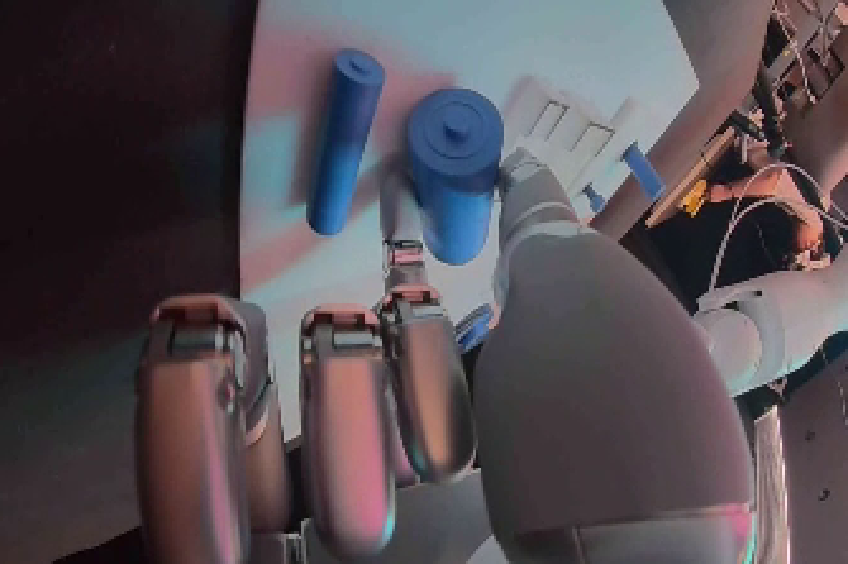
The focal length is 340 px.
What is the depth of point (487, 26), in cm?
10.4
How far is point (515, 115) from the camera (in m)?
0.147
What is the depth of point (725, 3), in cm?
19.7
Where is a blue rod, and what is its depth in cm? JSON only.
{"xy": [342, 137], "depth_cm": 8.5}
